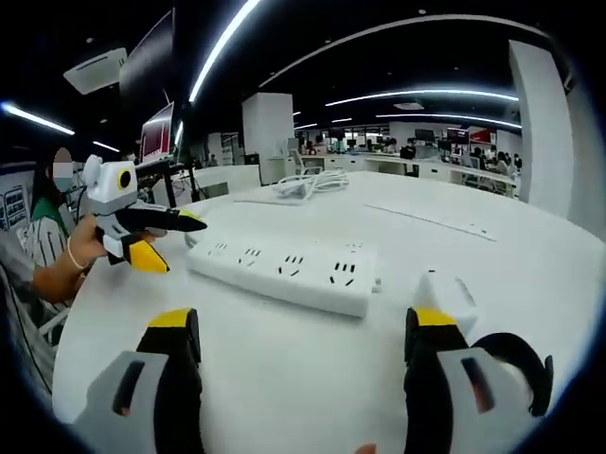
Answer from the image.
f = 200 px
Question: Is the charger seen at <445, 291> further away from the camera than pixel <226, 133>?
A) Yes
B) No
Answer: B)

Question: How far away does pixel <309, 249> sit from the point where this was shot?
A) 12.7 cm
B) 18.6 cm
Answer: B)

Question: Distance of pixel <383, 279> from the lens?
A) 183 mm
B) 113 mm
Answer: A)

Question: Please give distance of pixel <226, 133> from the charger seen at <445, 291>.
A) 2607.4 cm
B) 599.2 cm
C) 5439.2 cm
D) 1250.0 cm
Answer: B)

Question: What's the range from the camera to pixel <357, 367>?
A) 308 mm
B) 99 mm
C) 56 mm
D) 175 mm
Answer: B)

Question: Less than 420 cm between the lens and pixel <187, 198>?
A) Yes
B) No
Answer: A)

